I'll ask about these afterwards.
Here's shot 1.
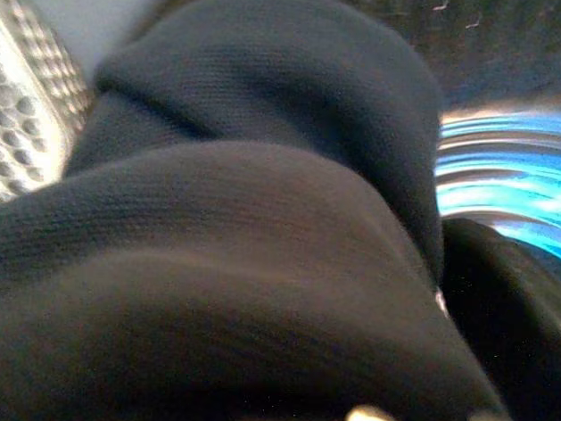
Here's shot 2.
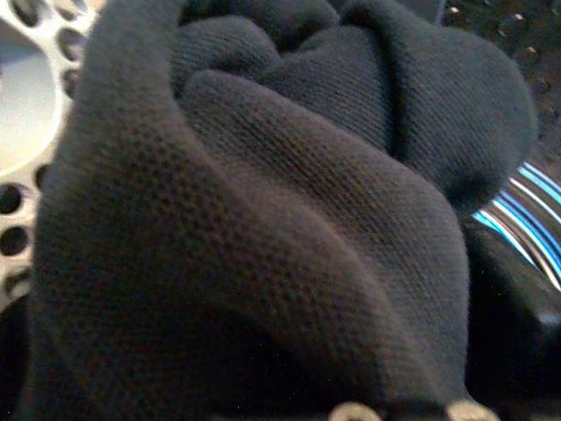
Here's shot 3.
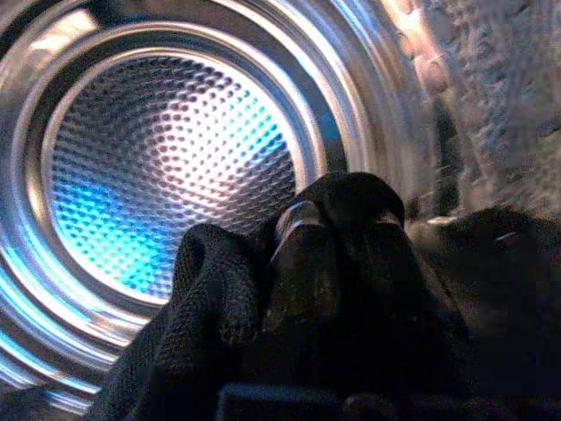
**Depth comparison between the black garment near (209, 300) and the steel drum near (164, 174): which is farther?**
The steel drum

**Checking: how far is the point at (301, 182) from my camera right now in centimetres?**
Approximately 43.0cm

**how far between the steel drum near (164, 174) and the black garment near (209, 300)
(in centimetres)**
Approximately 41.2cm

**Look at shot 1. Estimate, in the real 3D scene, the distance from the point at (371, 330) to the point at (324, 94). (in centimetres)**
Approximately 4.1cm

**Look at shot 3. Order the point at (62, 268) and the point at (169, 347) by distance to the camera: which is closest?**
The point at (169, 347)

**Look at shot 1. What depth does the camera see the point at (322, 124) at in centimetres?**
Approximately 6.7cm

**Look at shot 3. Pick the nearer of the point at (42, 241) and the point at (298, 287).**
The point at (298, 287)

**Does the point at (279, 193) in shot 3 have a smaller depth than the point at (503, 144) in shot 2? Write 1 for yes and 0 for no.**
0

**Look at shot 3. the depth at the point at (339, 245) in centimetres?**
Approximately 7.4cm

